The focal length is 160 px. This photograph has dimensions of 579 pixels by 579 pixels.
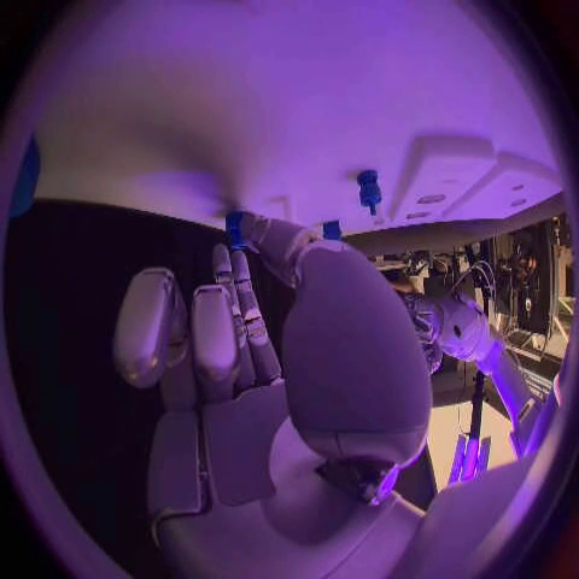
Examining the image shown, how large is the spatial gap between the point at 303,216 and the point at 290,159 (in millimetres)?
76

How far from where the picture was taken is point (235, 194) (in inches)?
3.81

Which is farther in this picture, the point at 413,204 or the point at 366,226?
the point at 366,226

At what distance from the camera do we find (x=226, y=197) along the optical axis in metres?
0.10

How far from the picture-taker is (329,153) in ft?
0.22

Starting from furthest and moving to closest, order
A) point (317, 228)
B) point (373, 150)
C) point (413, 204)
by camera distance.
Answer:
1. point (317, 228)
2. point (413, 204)
3. point (373, 150)

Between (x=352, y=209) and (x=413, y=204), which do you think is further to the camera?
(x=352, y=209)

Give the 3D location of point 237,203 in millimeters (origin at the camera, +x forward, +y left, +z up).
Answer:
(107, 34, 49)

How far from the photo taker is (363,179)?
8.5cm

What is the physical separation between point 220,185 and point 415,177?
0.381ft

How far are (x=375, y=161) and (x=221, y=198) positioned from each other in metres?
0.10

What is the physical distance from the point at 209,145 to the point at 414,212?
0.17 metres

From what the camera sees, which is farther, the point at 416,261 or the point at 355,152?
the point at 416,261

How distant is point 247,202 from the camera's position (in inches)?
4.27

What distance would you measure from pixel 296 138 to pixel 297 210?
0.08 meters

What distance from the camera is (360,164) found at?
0.08m

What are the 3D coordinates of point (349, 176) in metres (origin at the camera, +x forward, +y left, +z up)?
(0.088, -0.040, 0.056)

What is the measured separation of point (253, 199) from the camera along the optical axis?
0.349ft

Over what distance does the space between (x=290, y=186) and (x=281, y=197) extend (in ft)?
0.04

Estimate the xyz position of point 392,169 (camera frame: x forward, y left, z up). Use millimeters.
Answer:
(77, -66, 59)

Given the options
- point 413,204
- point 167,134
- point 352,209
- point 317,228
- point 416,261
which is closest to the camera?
point 167,134

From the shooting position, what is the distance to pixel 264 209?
0.12 metres

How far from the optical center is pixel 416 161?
0.06 metres
